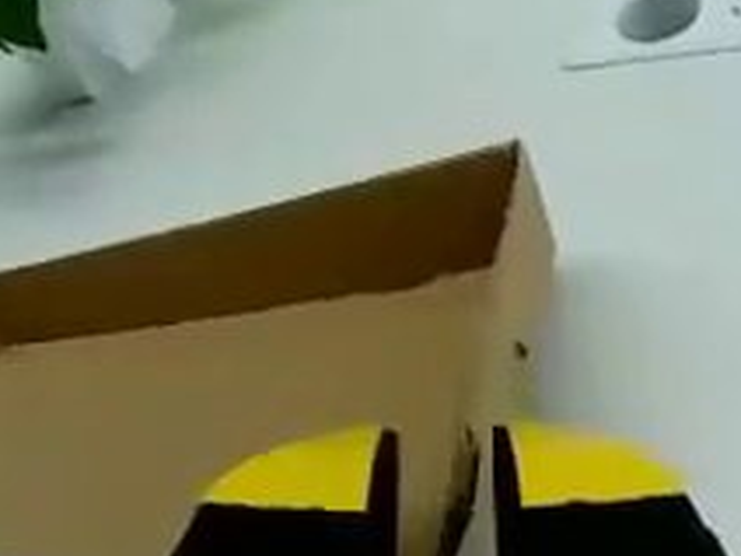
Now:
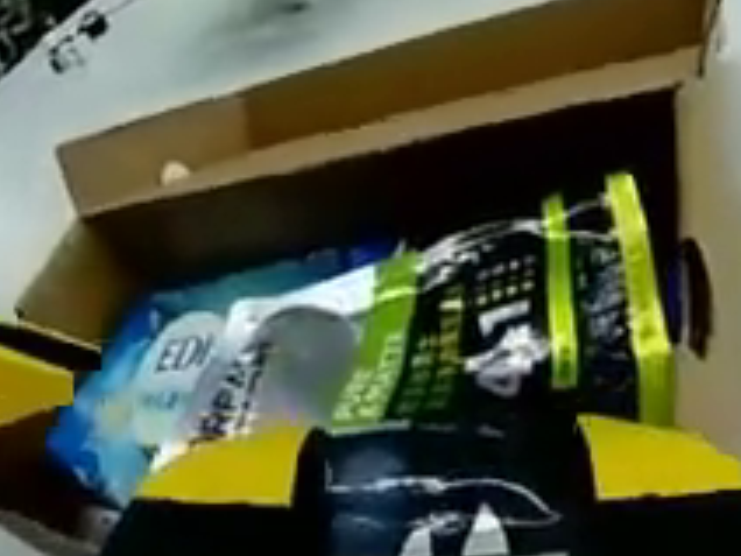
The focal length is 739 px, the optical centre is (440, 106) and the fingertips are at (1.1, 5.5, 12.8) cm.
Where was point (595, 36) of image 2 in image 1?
[369, 246]
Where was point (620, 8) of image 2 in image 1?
[409, 207]
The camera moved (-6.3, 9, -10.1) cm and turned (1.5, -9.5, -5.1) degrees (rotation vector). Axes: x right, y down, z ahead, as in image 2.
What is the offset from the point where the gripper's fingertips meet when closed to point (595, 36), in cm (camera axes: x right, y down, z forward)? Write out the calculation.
Same point in image 1: (369, 246)
Lens distortion: small
Without the rotation = (369, 246) rotated by (-1.5, 9.5, 5.1) degrees = (479, 264)
Disparity in y = 264 − 36 = 228 px
Pixels from centre = 264 − 106 = 158 px
Depth = (focal length × move down − pixels from centre × move ahead) ÷ disparity = (739 × 9 − 158 × (-10.1)) ÷ 228 = (6651 − (-1595.8)) ÷ 228 = 8246.8 ÷ 228 = 36.2 cm
Right of the camera ≈ 7.8 cm
Down from the camera ≈ -3.5 cm
Offset = (right, down, depth) − fingertips = (7.8, -3.5, 36.2) − (1.1, 5.5, 12.8) = (6.7, -9.0, 23.4) cm
Would closing now pinch that exact spot? no
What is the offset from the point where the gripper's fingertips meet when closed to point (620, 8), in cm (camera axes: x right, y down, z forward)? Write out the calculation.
Same point in image 1: (409, 207)
Lens distortion: small
Without the rotation = (409, 207) rotated by (-1.5, 9.5, 5.1) degrees = (522, 230)
Disparity in y = 230 − 8 = 222 px
Pixels from centre = 230 − 106 = 124 px
Depth = (focal length × move down − pixels from centre × move ahead) ÷ disparity = (739 × 9 − 124 × (-10.1)) ÷ 222 = (6651 − (-1252.4)) ÷ 222 = 7903.4 ÷ 222 = 35.6 cm
Right of the camera ≈ 8.9 cm
Down from the camera ≈ -4.8 cm
Offset = (right, down, depth) − fingertips = (8.9, -4.8, 35.6) − (1.1, 5.5, 12.8) = (7.8, -10.3, 22.8) cm
Would closing now pinch that exact spot? no
